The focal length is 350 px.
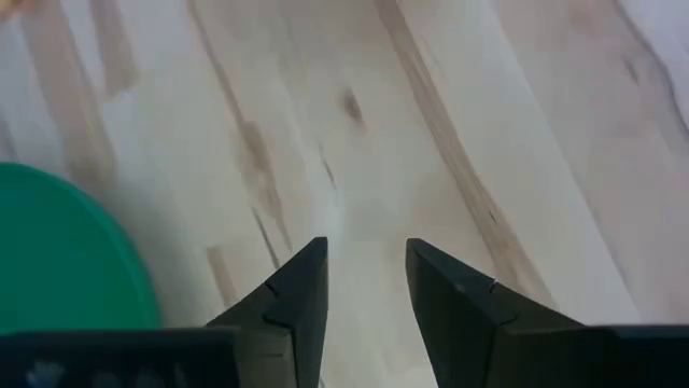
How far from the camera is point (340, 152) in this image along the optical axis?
21.3cm

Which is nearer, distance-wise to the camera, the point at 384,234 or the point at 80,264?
the point at 384,234

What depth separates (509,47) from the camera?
19.1 centimetres

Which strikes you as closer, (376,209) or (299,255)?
(299,255)

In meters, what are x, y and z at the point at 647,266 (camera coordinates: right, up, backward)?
(0.154, -0.037, -0.176)

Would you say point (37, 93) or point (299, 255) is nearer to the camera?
point (299, 255)

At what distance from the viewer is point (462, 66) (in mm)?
197

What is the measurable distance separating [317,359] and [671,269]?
7.58 inches

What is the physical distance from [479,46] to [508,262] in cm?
12.0

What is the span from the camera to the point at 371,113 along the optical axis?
0.209m

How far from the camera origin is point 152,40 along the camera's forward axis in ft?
0.807

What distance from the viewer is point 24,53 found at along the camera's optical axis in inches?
10.78

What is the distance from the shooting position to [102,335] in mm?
34

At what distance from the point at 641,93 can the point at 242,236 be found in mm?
237

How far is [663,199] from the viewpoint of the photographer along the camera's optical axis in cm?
17.4

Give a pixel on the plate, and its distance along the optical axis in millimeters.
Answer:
(65, 259), 258 millimeters

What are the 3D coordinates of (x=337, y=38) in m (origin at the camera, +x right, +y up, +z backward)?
(-0.003, 0.096, -0.214)

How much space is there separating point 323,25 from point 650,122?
0.186 m
